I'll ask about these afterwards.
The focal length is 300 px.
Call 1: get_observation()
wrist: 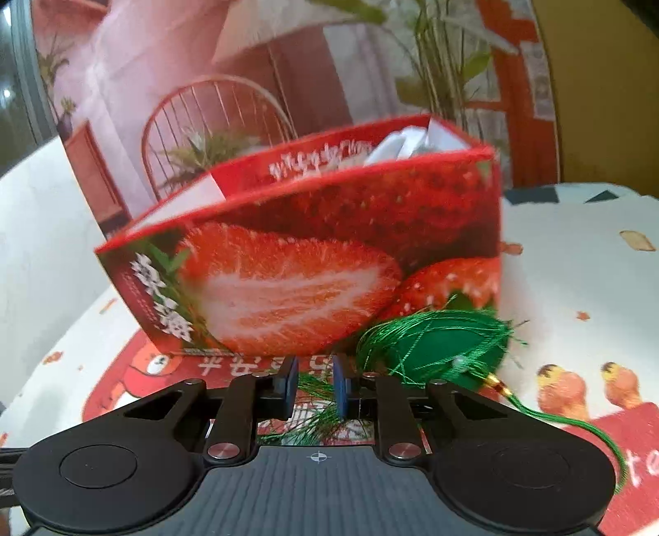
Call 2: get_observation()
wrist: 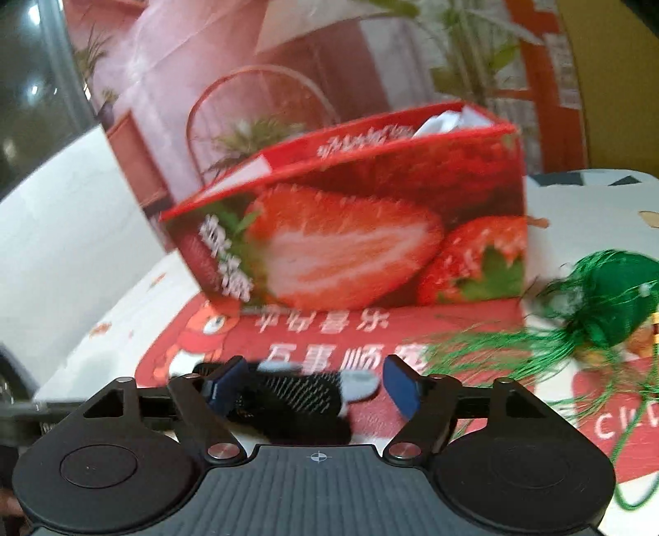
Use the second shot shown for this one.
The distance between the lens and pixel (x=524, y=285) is 210 mm.
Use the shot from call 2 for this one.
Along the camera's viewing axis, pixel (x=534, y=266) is 224 mm out.
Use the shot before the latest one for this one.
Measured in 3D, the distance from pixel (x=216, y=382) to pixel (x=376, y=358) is 142 mm.
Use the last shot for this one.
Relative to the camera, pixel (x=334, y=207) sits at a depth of 211 mm.
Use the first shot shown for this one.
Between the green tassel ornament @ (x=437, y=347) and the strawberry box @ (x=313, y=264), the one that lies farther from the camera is the strawberry box.
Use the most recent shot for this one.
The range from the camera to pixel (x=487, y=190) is 165 mm.
